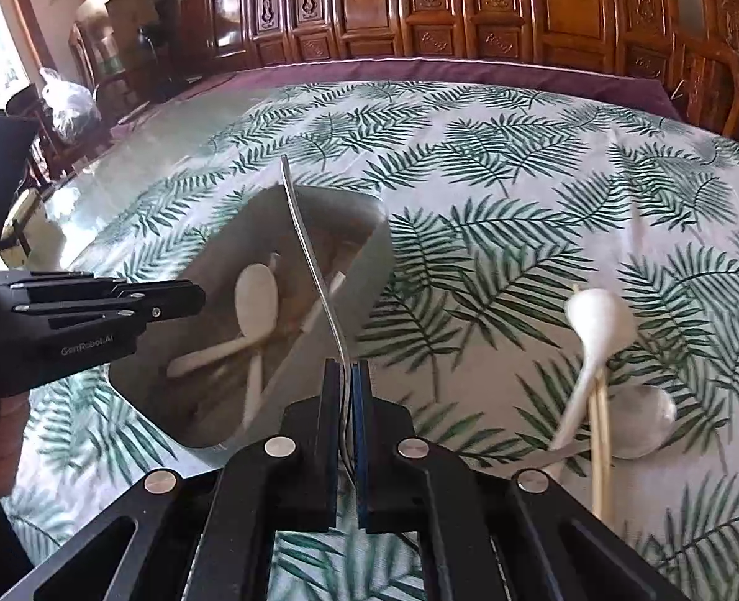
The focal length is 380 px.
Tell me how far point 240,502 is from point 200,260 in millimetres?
236

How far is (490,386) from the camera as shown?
22.0 cm

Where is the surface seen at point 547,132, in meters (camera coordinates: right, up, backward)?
(0.226, 0.205, -0.409)

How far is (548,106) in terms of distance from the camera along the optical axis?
0.459 metres

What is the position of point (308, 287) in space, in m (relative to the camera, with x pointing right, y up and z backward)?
(-0.047, 0.010, -0.295)

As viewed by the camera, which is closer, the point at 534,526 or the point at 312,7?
the point at 534,526

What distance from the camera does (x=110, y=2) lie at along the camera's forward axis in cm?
107.9

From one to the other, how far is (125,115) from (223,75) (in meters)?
0.501

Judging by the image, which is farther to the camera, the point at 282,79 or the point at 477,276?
the point at 282,79

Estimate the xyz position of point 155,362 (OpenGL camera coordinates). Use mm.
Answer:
(-152, -46, -241)

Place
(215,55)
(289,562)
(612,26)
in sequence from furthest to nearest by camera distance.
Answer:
(215,55) → (612,26) → (289,562)

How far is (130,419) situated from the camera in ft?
0.776

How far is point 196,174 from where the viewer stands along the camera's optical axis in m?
0.482

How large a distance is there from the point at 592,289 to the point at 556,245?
7.0 centimetres

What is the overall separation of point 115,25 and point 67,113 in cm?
49.8

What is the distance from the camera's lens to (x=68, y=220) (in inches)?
19.65

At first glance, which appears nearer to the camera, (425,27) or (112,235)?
(112,235)

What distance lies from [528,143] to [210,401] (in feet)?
1.381

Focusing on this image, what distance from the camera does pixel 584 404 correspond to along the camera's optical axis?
0.193 metres

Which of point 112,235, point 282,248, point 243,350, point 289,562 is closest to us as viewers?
point 289,562

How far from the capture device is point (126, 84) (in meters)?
1.317

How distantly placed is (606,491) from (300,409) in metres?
0.174

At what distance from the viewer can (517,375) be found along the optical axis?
0.222 meters
